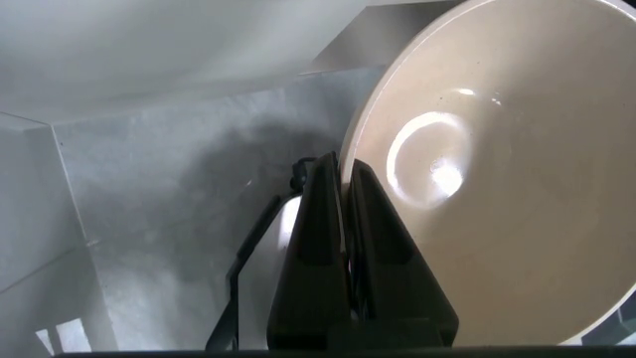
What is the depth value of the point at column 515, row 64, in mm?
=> 148 mm
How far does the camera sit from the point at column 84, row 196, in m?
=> 0.613 m
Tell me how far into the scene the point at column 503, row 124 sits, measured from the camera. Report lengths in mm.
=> 170 mm
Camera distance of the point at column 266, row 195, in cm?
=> 74.3 cm
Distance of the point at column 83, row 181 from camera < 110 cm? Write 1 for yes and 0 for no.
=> 1
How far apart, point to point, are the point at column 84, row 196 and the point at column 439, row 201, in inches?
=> 26.5 in
